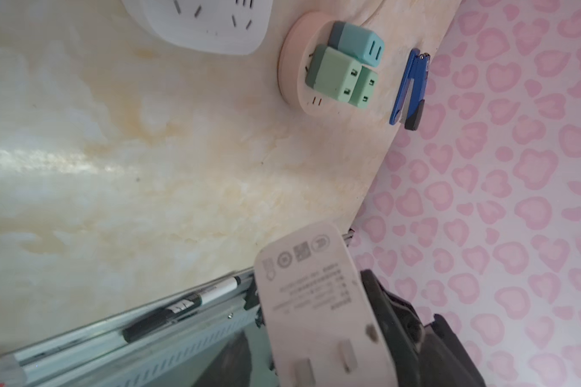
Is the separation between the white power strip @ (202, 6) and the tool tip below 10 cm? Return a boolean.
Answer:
False
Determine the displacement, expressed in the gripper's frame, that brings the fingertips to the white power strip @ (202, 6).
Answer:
Left by 8.1 cm / up by 10.2 cm / forward by 15.3 cm
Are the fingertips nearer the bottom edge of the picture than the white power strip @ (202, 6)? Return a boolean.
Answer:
True
